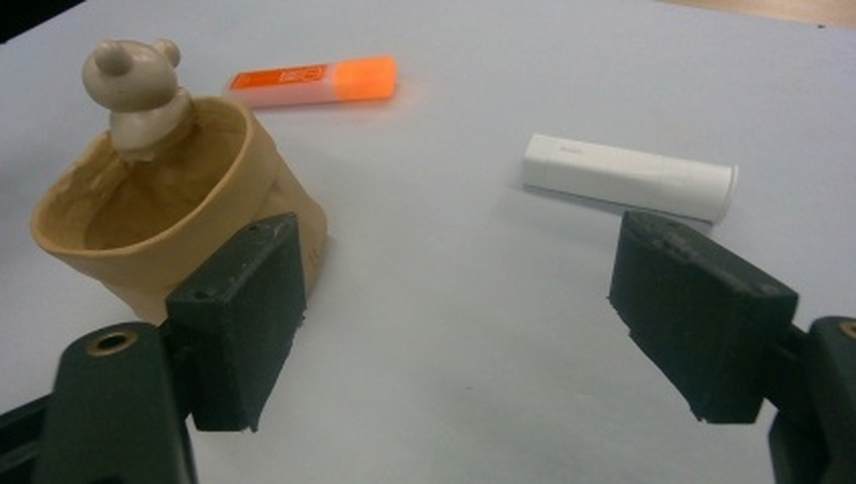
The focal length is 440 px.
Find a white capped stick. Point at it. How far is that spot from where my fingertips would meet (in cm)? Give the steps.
Where the fingertips would meet: pixel (462, 267), depth ≈ 11.2 cm
White capped stick: pixel (628, 176), depth ≈ 19.3 cm
Forward = object depth − fingertip depth = 19.3 − 11.2 = 8.1 cm
Right of the fingertips ≈ 8.0 cm
Down from the fingertips ≈ -3.5 cm
Distance = √(forward² + right² + down²) = √(8.1² + 8.0² + (-3.5)²) = 11.9 cm
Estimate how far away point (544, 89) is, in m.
0.267
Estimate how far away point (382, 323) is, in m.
0.185
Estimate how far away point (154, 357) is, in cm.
6.2
